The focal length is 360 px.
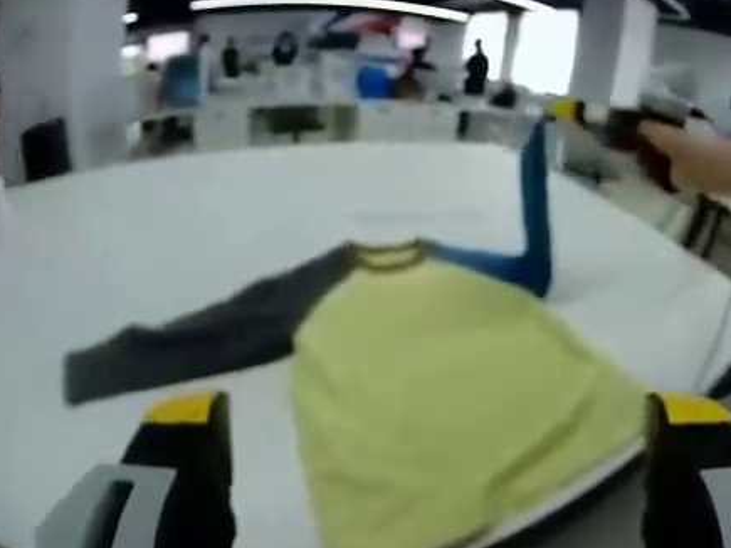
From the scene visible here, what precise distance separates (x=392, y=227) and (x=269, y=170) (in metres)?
0.448

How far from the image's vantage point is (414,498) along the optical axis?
0.815 ft

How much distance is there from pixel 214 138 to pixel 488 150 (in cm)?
185.8

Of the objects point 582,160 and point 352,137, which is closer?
point 352,137

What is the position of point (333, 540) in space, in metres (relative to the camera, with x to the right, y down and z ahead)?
(-0.036, 0.203, 0.218)

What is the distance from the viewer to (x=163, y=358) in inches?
14.25

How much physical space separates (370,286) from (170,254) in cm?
35.2

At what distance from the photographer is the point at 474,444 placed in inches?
11.28

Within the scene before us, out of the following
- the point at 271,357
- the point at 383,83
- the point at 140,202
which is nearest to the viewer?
the point at 271,357

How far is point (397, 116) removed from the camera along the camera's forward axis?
7.972 ft

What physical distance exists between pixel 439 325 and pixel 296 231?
0.327m

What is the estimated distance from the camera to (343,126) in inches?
111.76

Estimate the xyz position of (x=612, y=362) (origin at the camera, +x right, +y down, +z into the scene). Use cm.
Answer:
(29.8, 11.8, 35.6)

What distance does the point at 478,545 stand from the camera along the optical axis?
210 millimetres

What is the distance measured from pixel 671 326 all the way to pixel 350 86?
2570 mm

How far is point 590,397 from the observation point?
31.5 cm

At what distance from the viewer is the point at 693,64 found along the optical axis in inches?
102.82

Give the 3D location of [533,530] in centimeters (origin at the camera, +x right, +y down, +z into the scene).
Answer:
(12.7, 22.4, 22.1)

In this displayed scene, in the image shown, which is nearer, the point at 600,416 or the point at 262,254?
the point at 600,416

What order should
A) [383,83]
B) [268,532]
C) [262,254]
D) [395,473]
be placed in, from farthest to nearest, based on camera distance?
[383,83], [262,254], [395,473], [268,532]

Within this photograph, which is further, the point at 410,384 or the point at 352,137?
the point at 352,137

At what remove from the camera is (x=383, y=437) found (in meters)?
0.299

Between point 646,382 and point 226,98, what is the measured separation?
265.1cm
